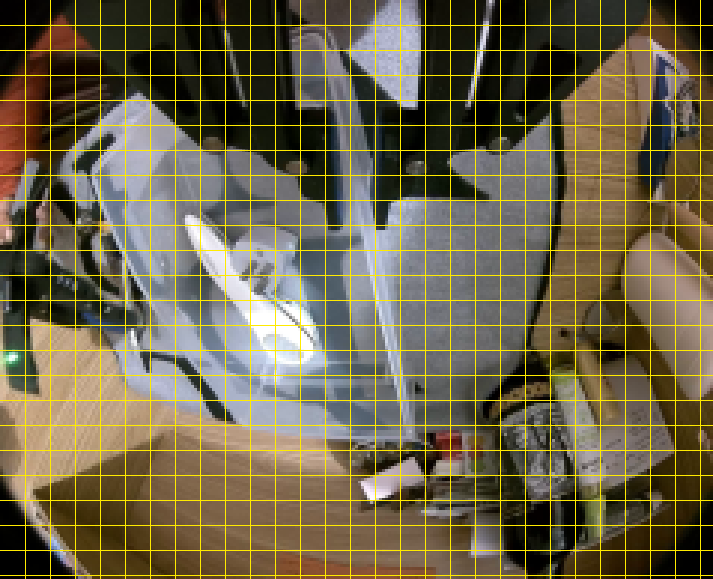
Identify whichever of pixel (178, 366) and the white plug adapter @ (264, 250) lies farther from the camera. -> pixel (178, 366)
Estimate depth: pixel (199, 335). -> 19.4cm
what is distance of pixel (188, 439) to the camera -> 40.8cm
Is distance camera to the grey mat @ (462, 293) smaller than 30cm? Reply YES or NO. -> YES
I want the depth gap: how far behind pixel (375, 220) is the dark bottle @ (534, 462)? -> 3.8cm
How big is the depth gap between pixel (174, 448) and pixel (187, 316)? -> 20.4cm
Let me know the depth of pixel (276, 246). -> 16.6cm
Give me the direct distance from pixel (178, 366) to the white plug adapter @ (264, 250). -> 29.1cm
